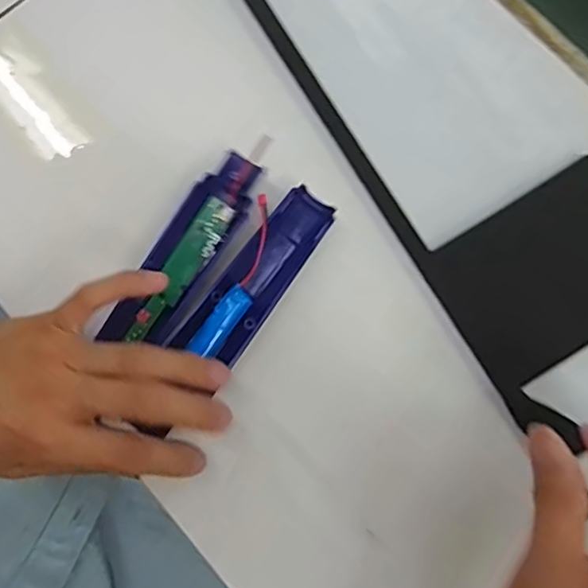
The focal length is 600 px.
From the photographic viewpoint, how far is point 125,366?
0.990 ft

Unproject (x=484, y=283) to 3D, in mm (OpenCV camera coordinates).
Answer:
(114, -11, 393)

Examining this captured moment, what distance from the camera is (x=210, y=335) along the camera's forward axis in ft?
1.161

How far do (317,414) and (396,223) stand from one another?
123mm

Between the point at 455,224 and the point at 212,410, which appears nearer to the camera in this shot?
the point at 212,410

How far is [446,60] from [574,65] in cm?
8.8

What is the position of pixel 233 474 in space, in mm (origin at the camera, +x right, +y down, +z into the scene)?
(-38, 100, 375)

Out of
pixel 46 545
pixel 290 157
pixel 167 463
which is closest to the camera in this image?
pixel 167 463

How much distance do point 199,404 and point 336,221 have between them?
0.132m

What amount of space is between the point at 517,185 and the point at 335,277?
132mm

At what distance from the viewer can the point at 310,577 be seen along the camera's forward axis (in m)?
0.384

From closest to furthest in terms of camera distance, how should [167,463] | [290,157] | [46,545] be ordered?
[167,463]
[290,157]
[46,545]

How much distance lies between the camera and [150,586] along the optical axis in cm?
50.2

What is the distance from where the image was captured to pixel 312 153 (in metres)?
0.369

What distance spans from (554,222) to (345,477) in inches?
7.90

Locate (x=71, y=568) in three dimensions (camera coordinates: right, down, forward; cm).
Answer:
(-14.6, 17.1, 41.3)

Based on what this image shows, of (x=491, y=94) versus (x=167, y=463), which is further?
(x=491, y=94)

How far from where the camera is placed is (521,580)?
30.7 centimetres

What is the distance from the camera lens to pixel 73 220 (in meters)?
0.354

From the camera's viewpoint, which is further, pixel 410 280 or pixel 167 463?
pixel 410 280

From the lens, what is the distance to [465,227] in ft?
1.280

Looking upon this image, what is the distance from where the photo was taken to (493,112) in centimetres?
38.6
